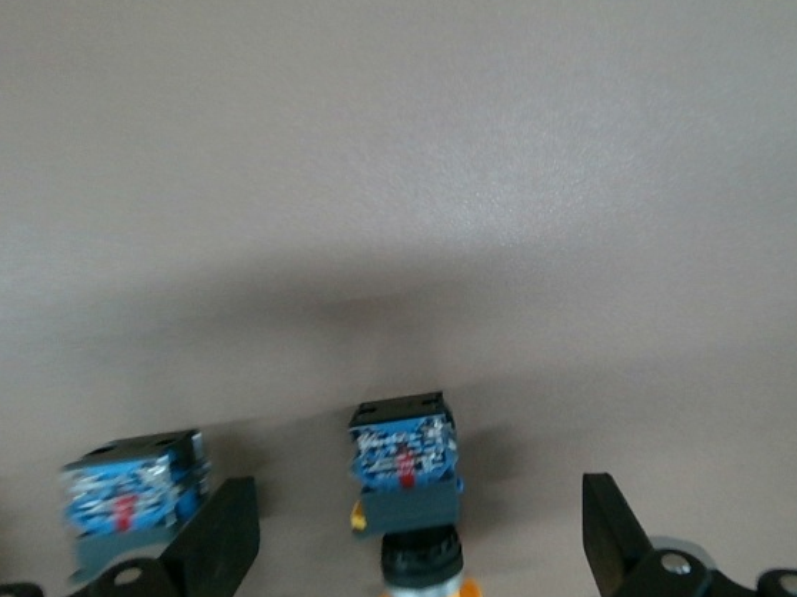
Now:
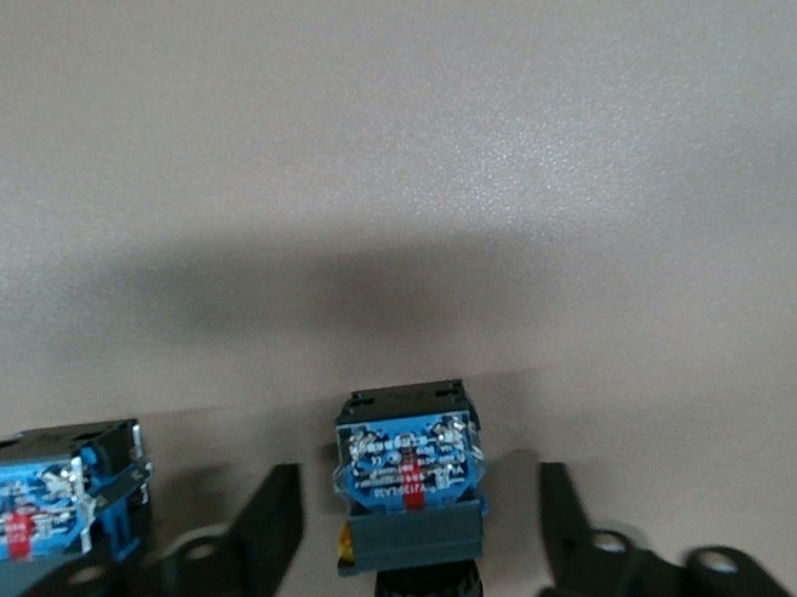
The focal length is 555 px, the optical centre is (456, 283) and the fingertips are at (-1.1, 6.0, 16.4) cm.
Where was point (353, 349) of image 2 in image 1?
[363, 366]
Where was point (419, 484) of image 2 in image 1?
[410, 469]
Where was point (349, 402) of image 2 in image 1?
[357, 411]
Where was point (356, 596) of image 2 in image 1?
[368, 552]
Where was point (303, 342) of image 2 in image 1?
[323, 365]
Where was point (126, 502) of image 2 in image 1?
[193, 490]
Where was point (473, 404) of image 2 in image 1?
[450, 409]
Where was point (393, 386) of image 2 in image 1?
[390, 398]
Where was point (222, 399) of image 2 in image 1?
[262, 412]
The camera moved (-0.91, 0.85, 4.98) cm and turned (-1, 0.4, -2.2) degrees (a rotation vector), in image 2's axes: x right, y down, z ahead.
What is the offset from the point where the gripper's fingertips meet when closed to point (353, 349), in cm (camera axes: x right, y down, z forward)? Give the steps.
Same point in image 1: (363, 366)
Lens distortion: small
Without the rotation = (363, 366) rotated by (1, -0.4, 2.2) degrees = (356, 353)
Parallax in y = 353 - 349 = 4 px, too small to triangulate
Estimated depth ~ 15.8 cm
Right of the camera = (x - centre x) * depth / focal length = (353 - 456) * 15.8 / 555 = -2.9 cm
Down from the camera = (y - centre y) * depth / focal length = (349 - 283) * 15.8 / 555 = 1.9 cm
From the fingertips = (right, down, depth) - fingertips = (-2.9, 1.9, 15.8) - (-1.1, 6.0, 16.4) = (-1.8, -4.1, -0.6) cm
If I closed now, would that point be between the fingertips? no
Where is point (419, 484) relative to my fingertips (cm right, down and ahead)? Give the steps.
Same point in image 1: (410, 469)
Lens distortion: small
Without the rotation = (410, 469) rotated by (1, -0.4, 2.2) degrees = (399, 456)
Parallax in y = 456 - 484 = -28 px
Pixels from centre = 456 - 283 = 173 px
Depth = (focal length * move down - pixels from centre * move ahead) / parallax = (555 * 0.85 - 173 * 4.98) / (-28) = (471.75 - 861.54) / (-28) = -389.79 / (-28) = 13.9 cm
Right of the camera = (x - centre x) * depth / focal length = (419 - 456) * 13.9 / 555 = -0.9 cm
Down from the camera = (y - centre y) * depth / focal length = (484 - 283) * 13.9 / 555 = 5.0 cm
From the fingertips = (right, down, depth) - fingertips = (-0.9, 5.0, 13.9) - (-1.1, 6.0, 16.4) = (0.2, -1.0, -2.5) cm
If I closed now, would that point be between the fingertips? maybe
